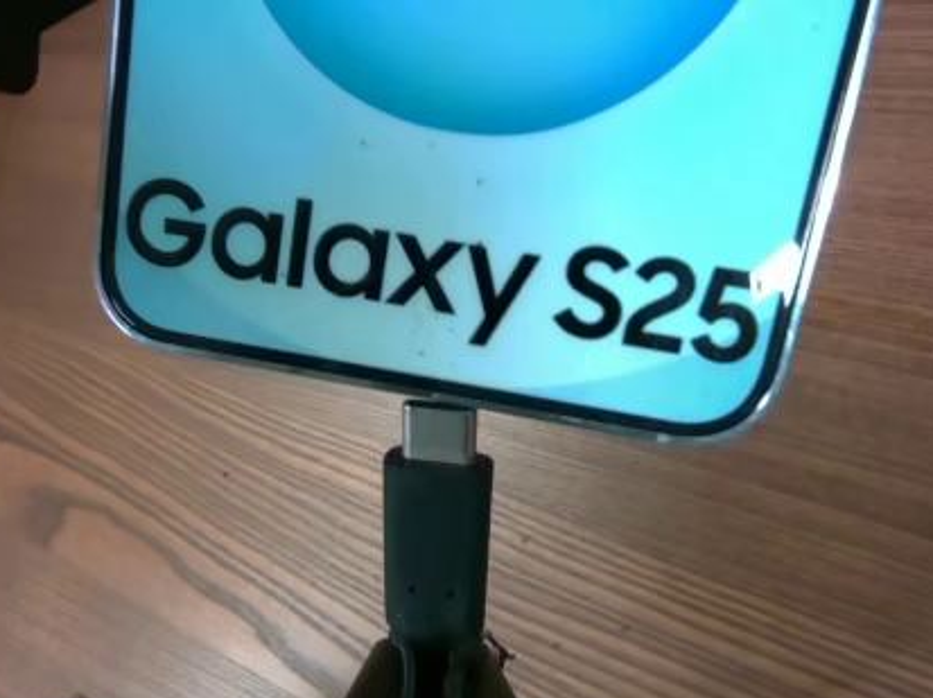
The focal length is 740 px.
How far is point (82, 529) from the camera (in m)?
0.51
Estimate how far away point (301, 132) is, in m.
0.07
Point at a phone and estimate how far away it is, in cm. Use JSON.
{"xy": [473, 202], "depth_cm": 7.1}
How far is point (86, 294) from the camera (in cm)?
55.5
